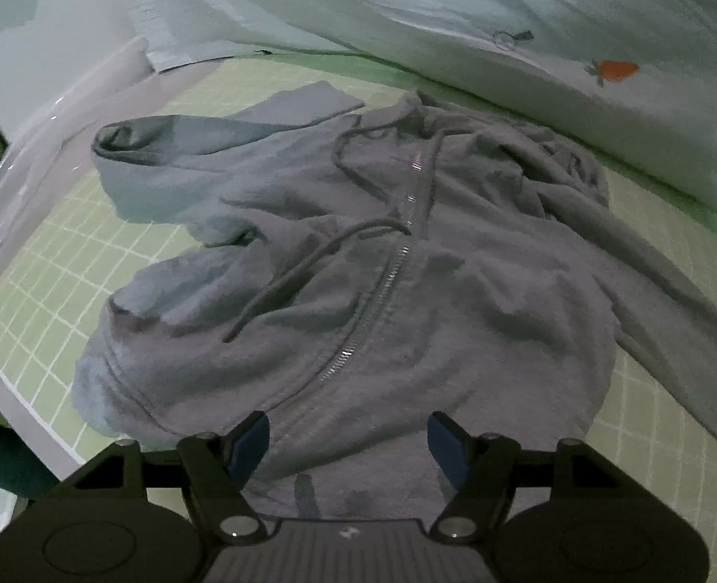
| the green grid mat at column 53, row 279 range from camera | 311 mm |
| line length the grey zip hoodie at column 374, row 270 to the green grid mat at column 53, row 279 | 363 mm |
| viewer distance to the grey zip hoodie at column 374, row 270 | 261 mm |
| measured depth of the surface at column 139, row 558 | 39 mm |
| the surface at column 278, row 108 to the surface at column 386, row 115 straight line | 170 mm |
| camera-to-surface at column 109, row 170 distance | 301 mm |
